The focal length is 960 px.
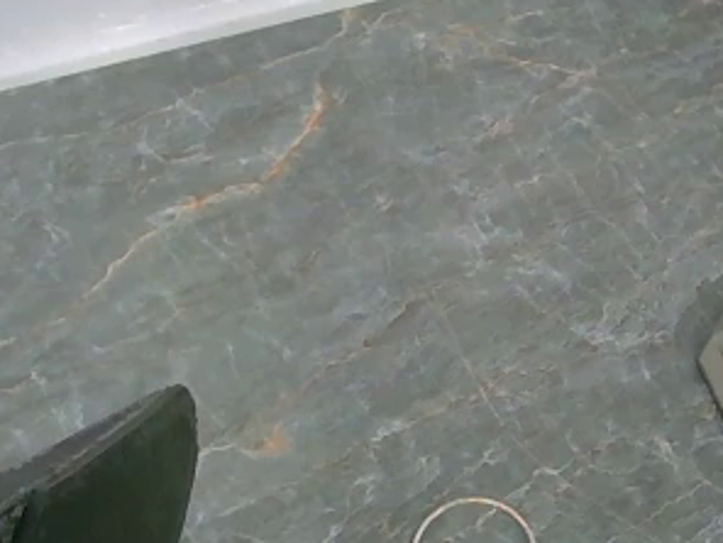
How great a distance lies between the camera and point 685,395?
18.41 inches

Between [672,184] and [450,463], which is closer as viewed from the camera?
[450,463]

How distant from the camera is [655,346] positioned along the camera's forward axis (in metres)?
0.482

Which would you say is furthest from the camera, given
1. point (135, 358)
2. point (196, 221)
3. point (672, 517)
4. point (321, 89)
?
point (321, 89)

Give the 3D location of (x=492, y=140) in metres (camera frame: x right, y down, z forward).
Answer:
(0.077, -0.076, 0.555)

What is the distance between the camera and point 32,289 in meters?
0.526

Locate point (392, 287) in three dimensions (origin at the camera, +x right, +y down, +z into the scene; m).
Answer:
(0.017, 0.009, 0.512)

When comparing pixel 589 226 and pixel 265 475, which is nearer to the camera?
pixel 265 475

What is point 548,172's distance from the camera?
54.1 cm

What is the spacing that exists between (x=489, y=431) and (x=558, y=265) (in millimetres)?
102

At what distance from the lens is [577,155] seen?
546 millimetres

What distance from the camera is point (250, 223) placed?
1.765 feet

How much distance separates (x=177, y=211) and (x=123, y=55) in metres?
0.125

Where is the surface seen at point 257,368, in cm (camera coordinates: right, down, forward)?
(-5.1, 4.9, 49.4)

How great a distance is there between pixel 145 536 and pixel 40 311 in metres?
0.412

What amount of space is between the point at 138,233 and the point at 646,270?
27.7cm

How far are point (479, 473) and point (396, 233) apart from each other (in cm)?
14.2

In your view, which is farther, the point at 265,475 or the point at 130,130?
the point at 130,130

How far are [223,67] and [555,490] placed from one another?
0.322m

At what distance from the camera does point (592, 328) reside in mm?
490

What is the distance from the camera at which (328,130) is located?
1.859ft

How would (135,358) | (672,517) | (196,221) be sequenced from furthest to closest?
(196,221), (135,358), (672,517)

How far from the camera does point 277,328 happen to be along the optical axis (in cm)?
50.4
